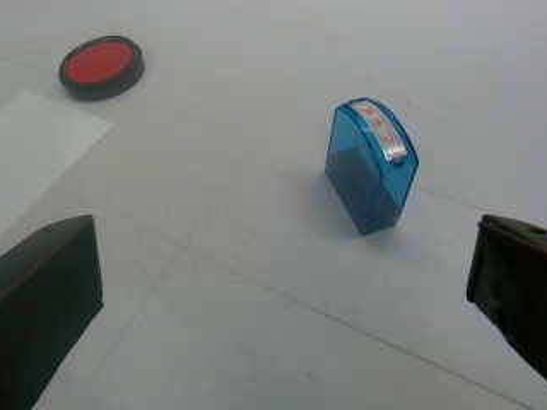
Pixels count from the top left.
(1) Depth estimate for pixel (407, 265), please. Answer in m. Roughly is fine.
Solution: I'd estimate 0.19m.
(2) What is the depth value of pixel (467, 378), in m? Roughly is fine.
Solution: Roughly 0.16m from the viewpoint.
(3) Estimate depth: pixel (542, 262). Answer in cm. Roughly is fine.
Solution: Roughly 7cm.
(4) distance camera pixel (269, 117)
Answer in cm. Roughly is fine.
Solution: About 26cm from the camera.
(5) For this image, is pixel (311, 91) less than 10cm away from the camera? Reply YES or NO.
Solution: NO
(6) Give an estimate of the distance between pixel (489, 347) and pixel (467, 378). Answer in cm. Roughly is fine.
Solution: ~2cm
